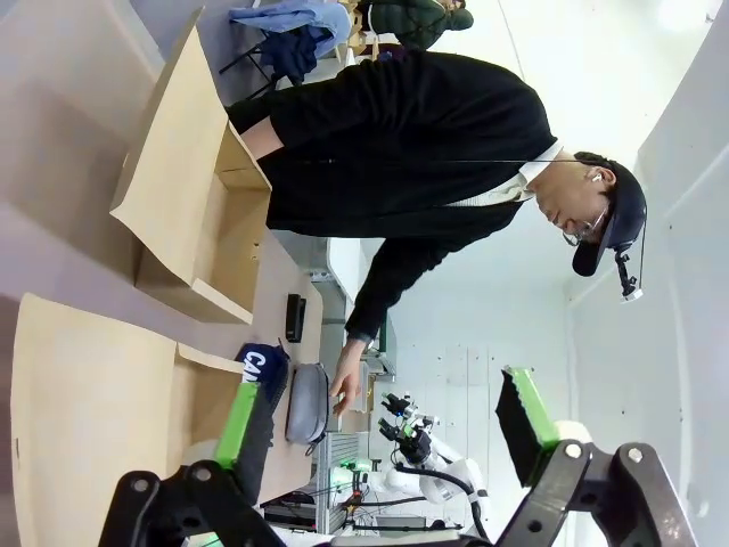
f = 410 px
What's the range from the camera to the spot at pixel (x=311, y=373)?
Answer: 1.07 metres
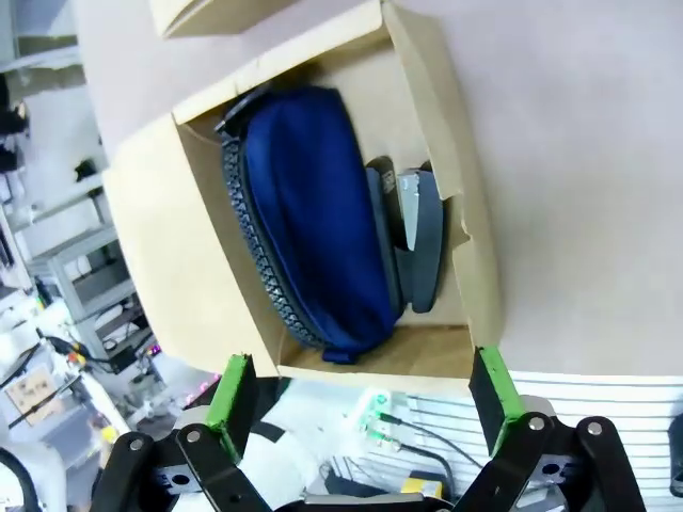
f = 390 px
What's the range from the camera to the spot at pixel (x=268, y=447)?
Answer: 0.46 metres
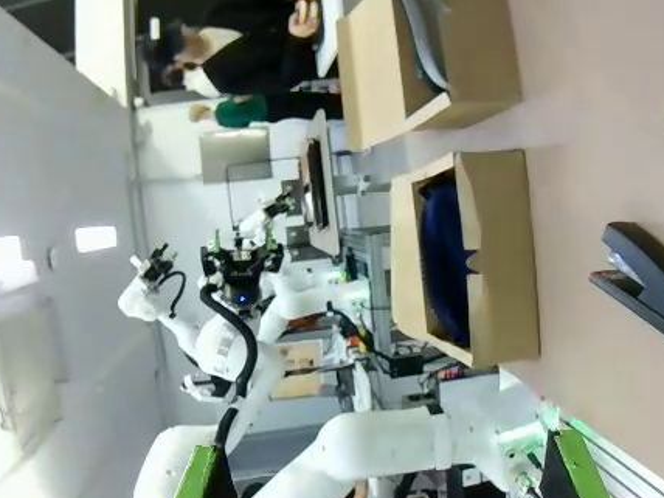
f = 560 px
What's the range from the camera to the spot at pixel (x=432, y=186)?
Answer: 0.72 metres
